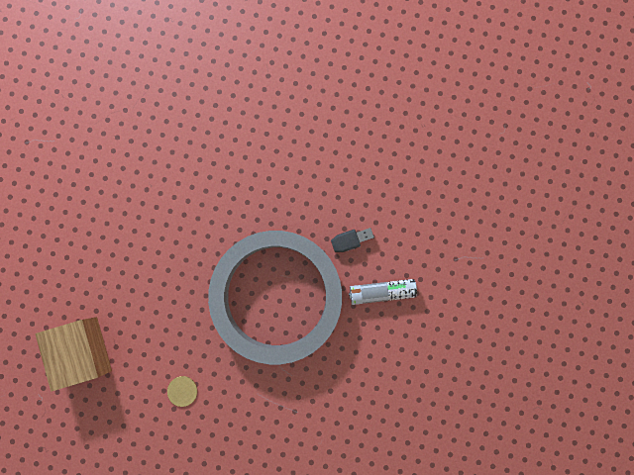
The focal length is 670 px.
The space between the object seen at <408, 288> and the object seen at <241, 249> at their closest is 6 millimeters.
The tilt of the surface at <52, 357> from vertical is 90 deg.
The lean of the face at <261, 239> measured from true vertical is 90 deg.
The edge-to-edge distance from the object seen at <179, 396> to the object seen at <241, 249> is 42 millimeters.
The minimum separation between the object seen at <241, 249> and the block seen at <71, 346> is 88 millimeters.
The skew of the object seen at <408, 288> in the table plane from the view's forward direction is 80 deg.
